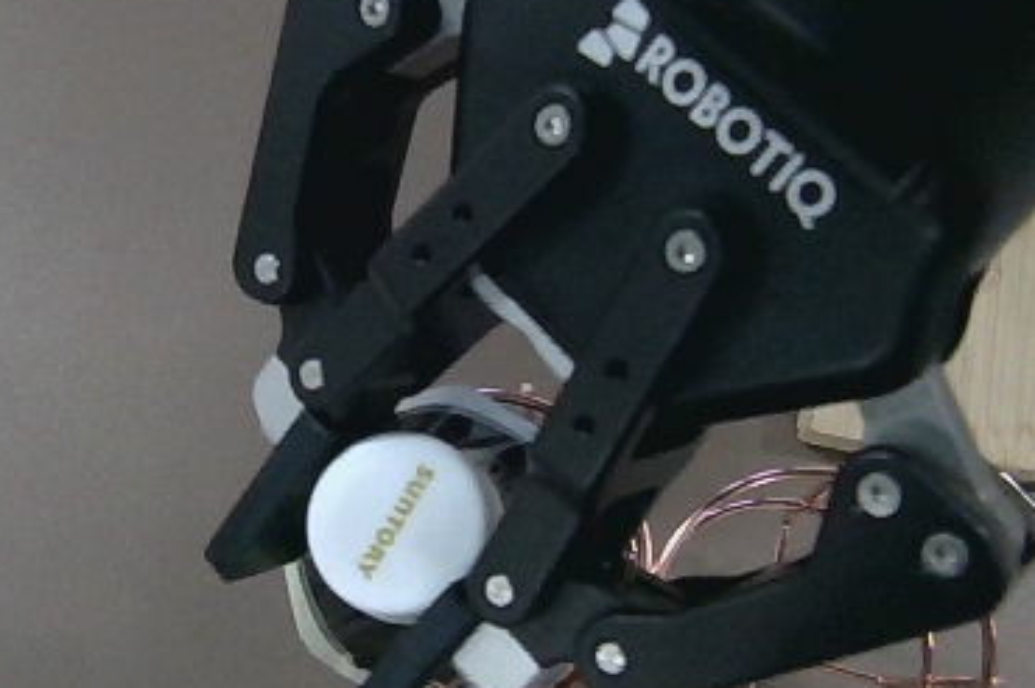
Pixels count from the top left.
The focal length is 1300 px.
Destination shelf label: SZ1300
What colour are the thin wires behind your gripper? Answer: The wires are a shiny copper colour.
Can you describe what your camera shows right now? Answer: My black gripper fills much of the view, with its fingers around a bottle seen from the cap end. Behind it are some curved copper-coloured wires and a piece of light wood at the right. The background is a plain brownish-grey surface.
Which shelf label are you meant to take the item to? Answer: I'm meant to take it to the shelf labelled SZ1300.
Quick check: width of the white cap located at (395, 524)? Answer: 1.1 inches
